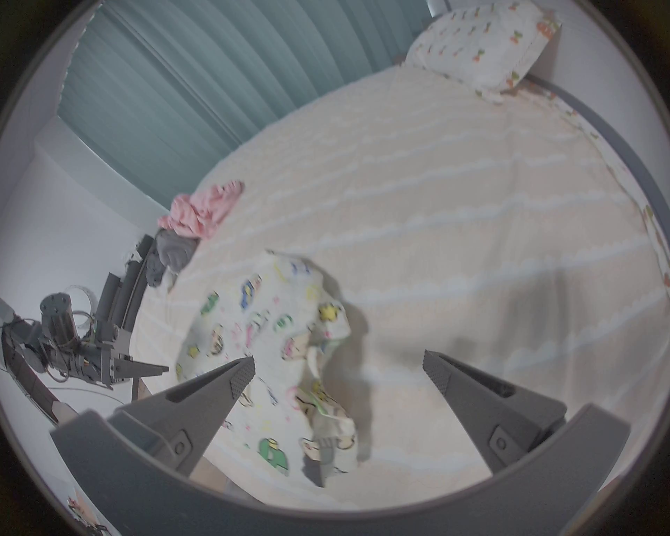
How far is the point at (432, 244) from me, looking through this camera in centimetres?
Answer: Approximately 17.4 centimeters.
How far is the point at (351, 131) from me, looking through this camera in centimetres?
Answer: Approximately 36.0 centimeters.
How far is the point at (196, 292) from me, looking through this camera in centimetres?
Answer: Approximately 37.4 centimeters.
